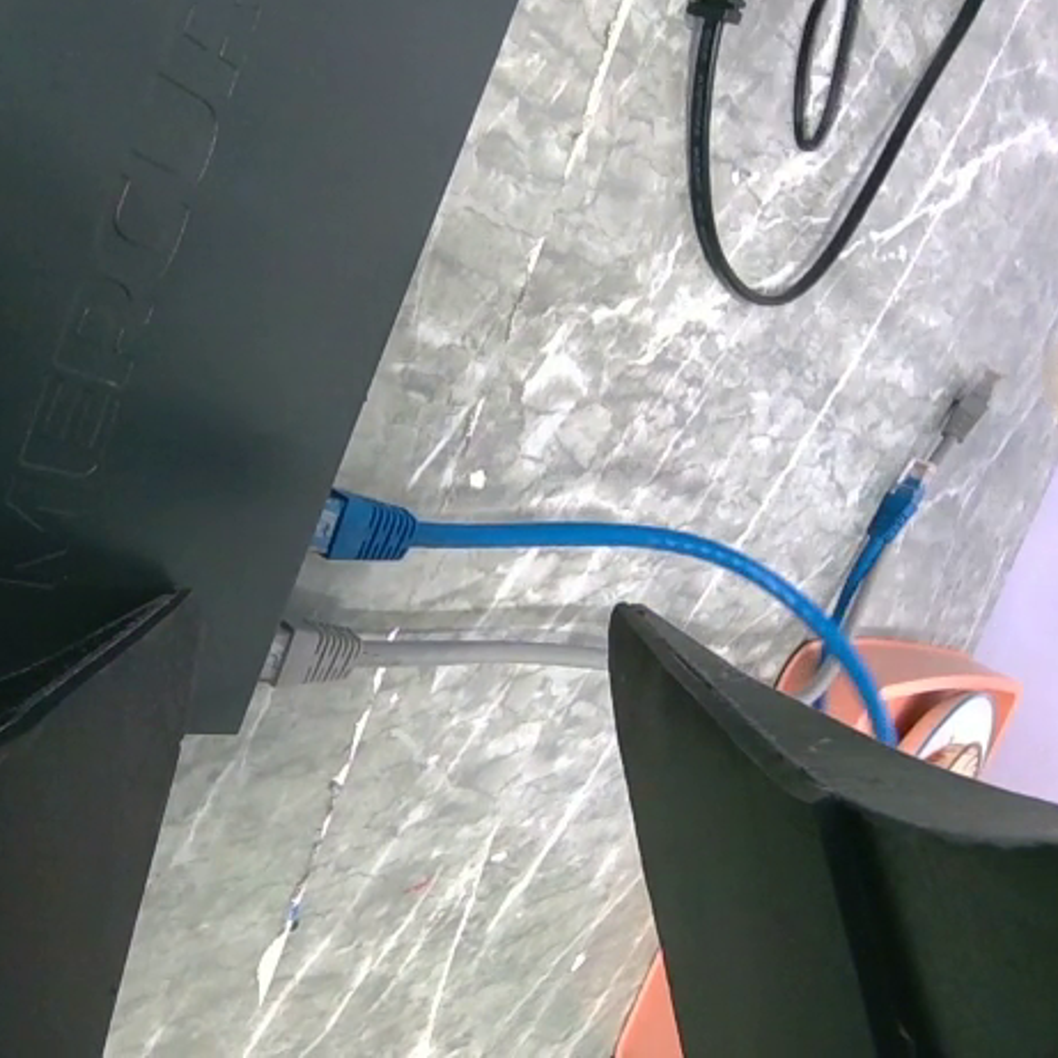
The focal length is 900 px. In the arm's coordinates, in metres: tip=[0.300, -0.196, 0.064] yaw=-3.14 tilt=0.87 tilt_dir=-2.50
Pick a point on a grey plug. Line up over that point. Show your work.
Grey plug: pixel (310, 652)
Going straight down, the gripper lands at: (302, 566)
Gap right in the image ~ 0.008 m
Gap up in the image ~ -0.027 m
Image right, in the arm's axes = (cos(yaw), sin(yaw)) = (cos(-3.14), sin(-3.14)) = (-1.000, -0.002)
Image up, in the arm's axes = (-sin(yaw), cos(yaw)) = (0.002, -1.000)
Move = gap right * image right + gap up * image up = 0.008 * (-1.000, -0.002) + (-0.027) * (0.002, -1.000) = (-0.008, 0.027) m
Target = tip + move = (0.300, -0.196) + (-0.008, 0.027) = (0.292, -0.169) m
Distance to move = sqrt((-0.008)**2 + 0.027**2) = 0.028 m
Lined up before moving (within 0.02 m)? 0.028 >= 0.02, so no
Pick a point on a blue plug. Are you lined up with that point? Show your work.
Blue plug: pixel (366, 526)
Going straight down, the gripper lands at: (302, 566)
Gap right in the image ~ 0.022 m
Gap up in the image ~ -0.001 m
Image right, in the arm's axes = (cos(yaw), sin(yaw)) = (cos(-3.14), sin(-3.14)) = (-1.000, -0.002)
Image up, in the arm's axes = (-sin(yaw), cos(yaw)) = (0.002, -1.000)
Move = gap right * image right + gap up * image up = 0.022 * (-1.000, -0.002) + (-0.001) * (0.002, -1.000) = (-0.022, 0.001) m
Target = tip + move = (0.300, -0.196) + (-0.022, 0.001) = (0.278, -0.195) m
Distance to move = sqrt((-0.022)**2 + 0.001**2) = 0.022 m
Lined up (within 0.02 m)? 0.022 >= 0.02, so no
